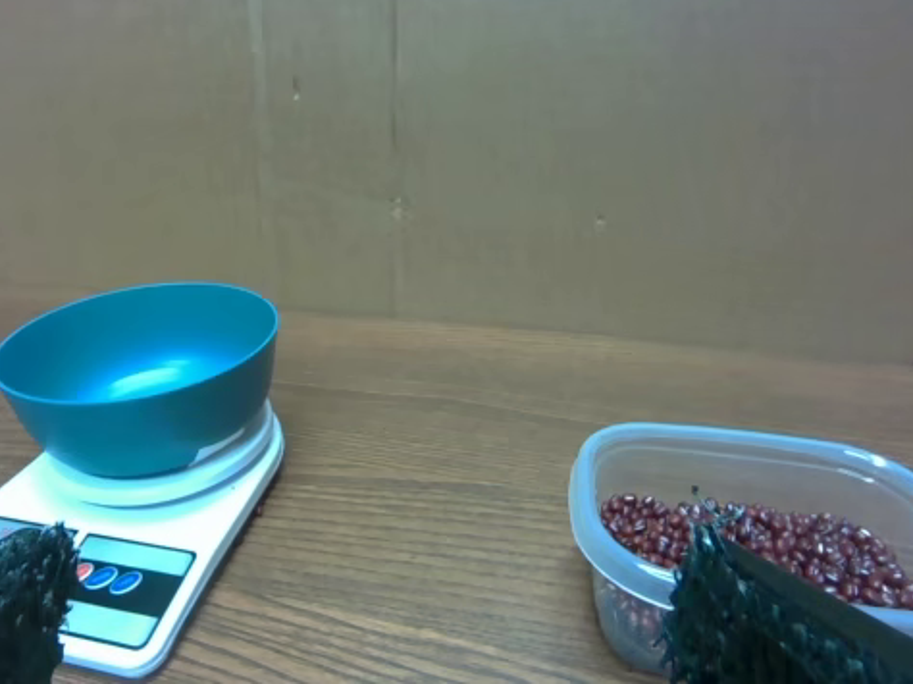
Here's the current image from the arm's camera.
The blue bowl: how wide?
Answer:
Somewhere near 136 millimeters.
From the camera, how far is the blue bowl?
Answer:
Looks like 450 millimeters.
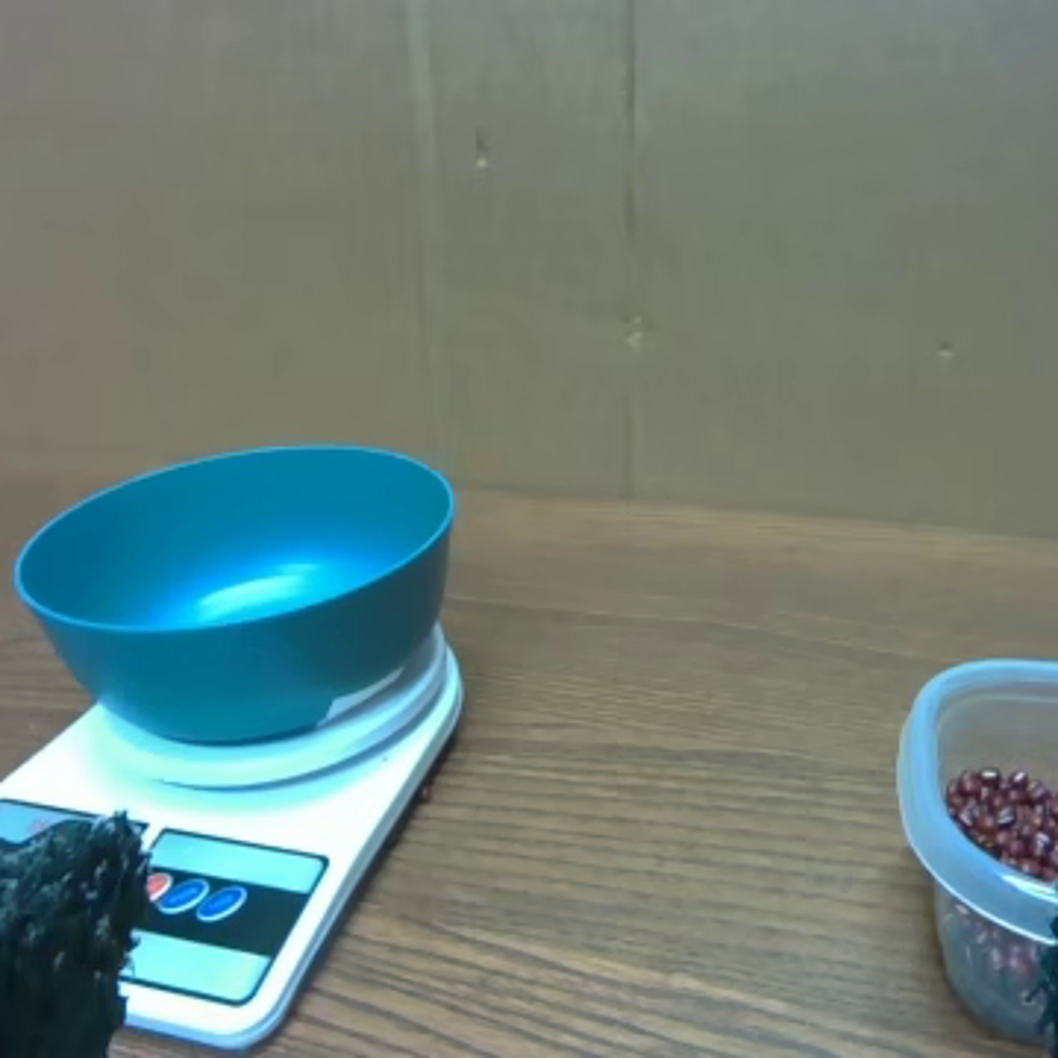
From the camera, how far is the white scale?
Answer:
Looks like 344 millimeters.
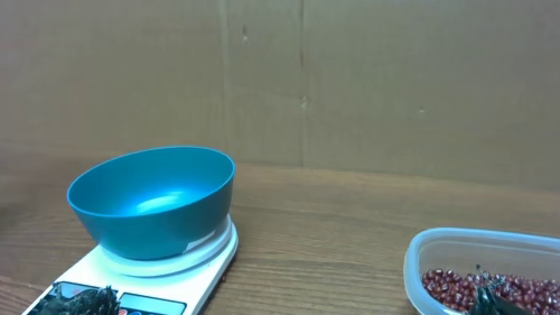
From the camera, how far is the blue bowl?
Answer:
Looks like 451 millimeters.
